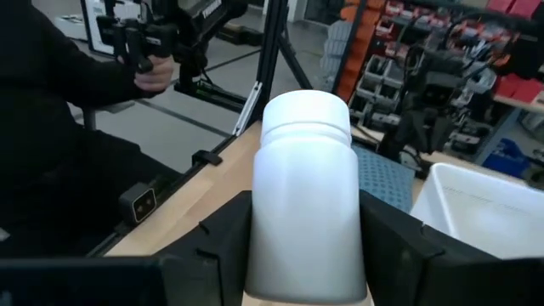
**Question:** I want to know how far the small white cylinder near (306, 200) is from the camera. In centimetres, please. Reply in plain English.
**Answer:** The camera is 8.6 cm from the small white cylinder near (306, 200).

**Question:** Estimate the camera's range to the surface at (226, 82). In centimetres, please. Reply in plain English.
**Answer:** Roughly 267.6 cm from the viewpoint.

**Question:** Checking: how far is the surface at (411, 230) from my camera right now? In centimetres, please. Reply in plain English.
**Answer:** Approximately 7.0 cm.

**Question:** the depth at the surface at (326, 274)? In centimetres, please. Reply in plain English.
**Answer:** 7.9 cm.

**Question:** which of the surface at (99, 292) and the surface at (498, 212) does the camera see from farther away
Reply in plain English.
**Answer:** It's the surface at (498, 212).

**Question:** At what distance from the camera does the surface at (350, 31) appear? In centimetres, please. Reply in plain English.
**Answer:** Somewhere near 215.5 cm.

**Question:** Can you tell how far the surface at (498, 203) is from the camera? In centimetres, please. Reply in plain English.
**Answer:** The surface at (498, 203) sits about 29.8 cm away.

**Question:** Can you measure the surface at (498, 212) to the small white cylinder near (306, 200)? In centimetres, please. Reply in plain English.
**Answer:** Just about 32.6 cm.

